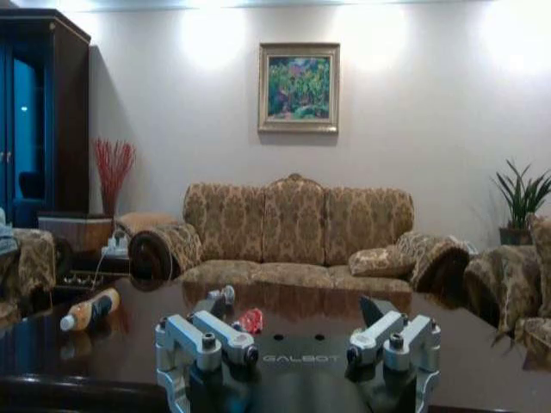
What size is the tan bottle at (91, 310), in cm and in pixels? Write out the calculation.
Actual span ~ 20.6 cm
Opposite edges: (60, 326), (119, 297)
Apparent span = sqrt((119 - 60)**2 + (326 - 297)**2) = 66 px
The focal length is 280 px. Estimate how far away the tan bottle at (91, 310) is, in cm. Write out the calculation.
Depth = focal length * actual span / apparent span = 280 * 20.6 / 66 = 87.4 cm
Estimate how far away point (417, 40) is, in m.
2.666
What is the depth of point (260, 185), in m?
2.803
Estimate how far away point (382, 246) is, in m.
2.338
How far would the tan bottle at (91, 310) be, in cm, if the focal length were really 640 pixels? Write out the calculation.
Depth = focal length * actual span / apparent span = 640 * 20.6 / 66 = 199.8 cm
